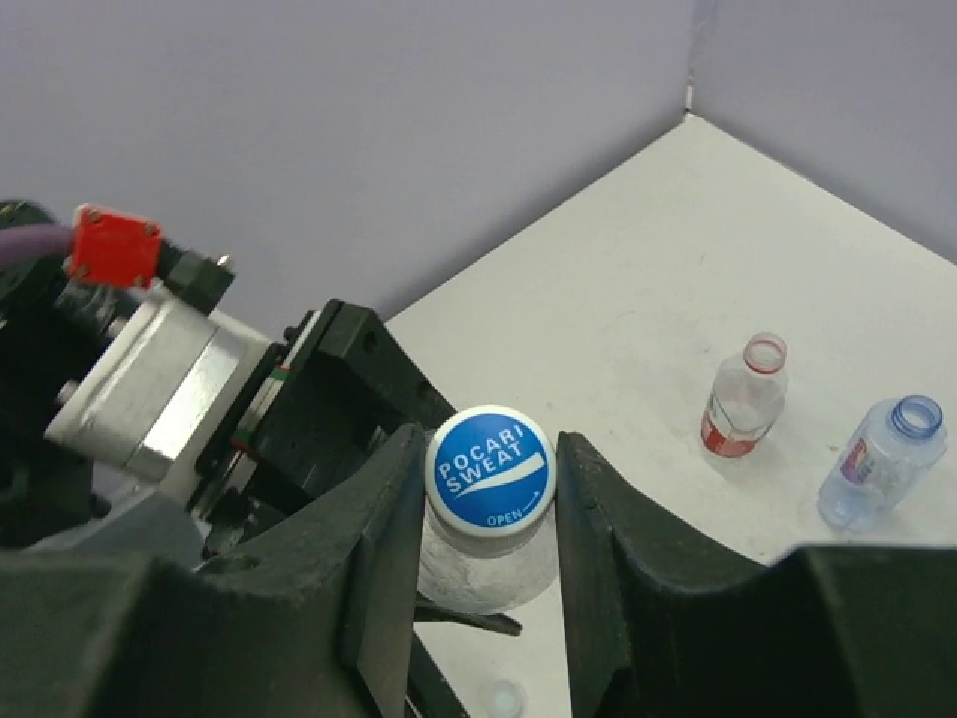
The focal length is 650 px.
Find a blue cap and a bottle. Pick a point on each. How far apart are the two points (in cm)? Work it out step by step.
Blue cap: at (491, 455), depth ≈ 13.6 cm
Bottle: at (896, 448), depth ≈ 46.4 cm
Gap in the image plane ≈ 29.0 cm
Depth gap = 46.4 - 13.6 = 32.8 cm
Straight-line distance = √(gap in the image plane² + depth gap²) = √(29.0² + 32.8²) = 43.8 cm
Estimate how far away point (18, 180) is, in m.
0.471
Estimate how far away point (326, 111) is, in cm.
59.0
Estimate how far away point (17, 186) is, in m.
0.473
